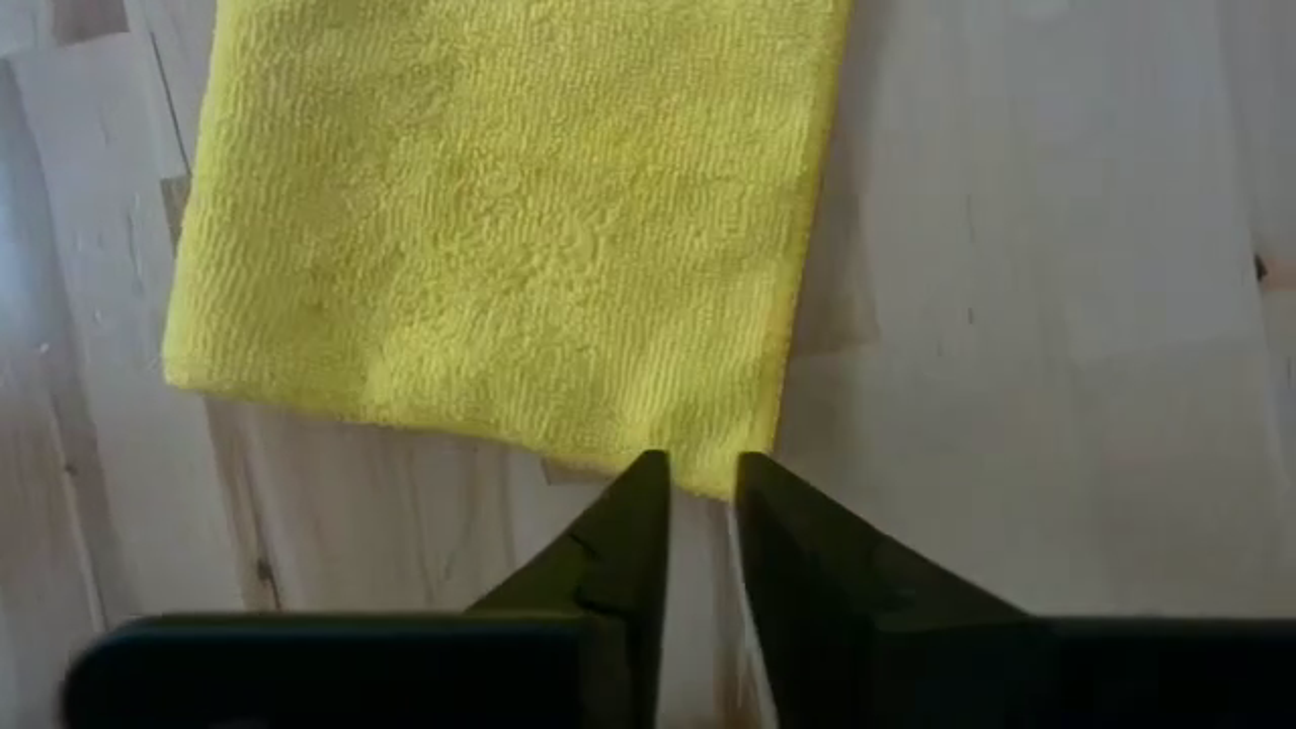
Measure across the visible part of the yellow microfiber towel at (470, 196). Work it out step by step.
Actual size ≈ 13.9 cm
Edge pixels: (199, 151), (802, 252)
Size in the image = √((802 - 199)² + (252 - 151)²) = 611 px
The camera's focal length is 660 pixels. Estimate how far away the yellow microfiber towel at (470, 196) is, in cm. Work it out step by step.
Distance from the camera = focal length × actual size / size in the image = 660 × 13.9 / 611 = 15.0 cm
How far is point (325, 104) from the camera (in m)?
0.145
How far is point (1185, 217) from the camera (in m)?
0.159
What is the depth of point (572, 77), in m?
0.148
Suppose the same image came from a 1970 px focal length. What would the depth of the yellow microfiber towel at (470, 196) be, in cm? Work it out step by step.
Distance from the camera = focal length × actual size / size in the image = 1970 × 13.9 / 611 = 44.8 cm
